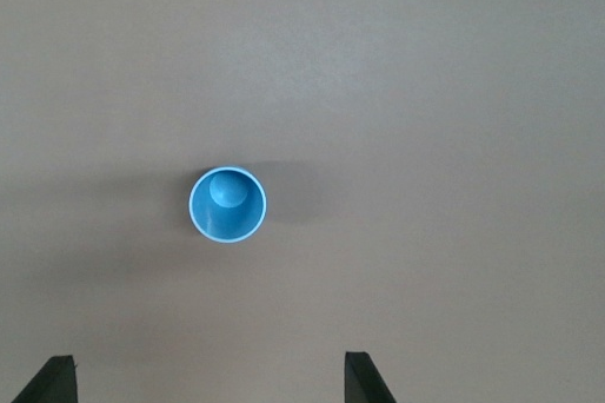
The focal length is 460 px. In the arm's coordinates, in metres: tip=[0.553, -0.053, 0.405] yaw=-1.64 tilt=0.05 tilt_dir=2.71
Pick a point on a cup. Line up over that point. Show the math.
Cup: at (228, 198)
Spot straight below the gripper: (234, 191)
Error right in the image ≈ -0.006 m
Error up in the image ≈ -0.008 m
Image right, in the arm's axes = (cos(yaw), sin(yaw)) = (cos(-1.64), sin(-1.64)) = (-0.069, -0.998)
Image up, in the arm's axes = (-sin(yaw), cos(yaw)) = (0.998, -0.069)
Move = error right * image right + error up * image up = -0.006 * (-0.069, -0.998) + (-0.008) * (0.998, -0.069) = (-0.008, 0.007) m
New position = tip + move = (0.553, -0.053) + (-0.008, 0.007) = (0.545, -0.046) m
Length of the move = sqrt((-0.008)^2 + 0.007^2) = 0.011 m
Lined up to begin with (within 0.02 m)? 0.011 < 0.02, so yes
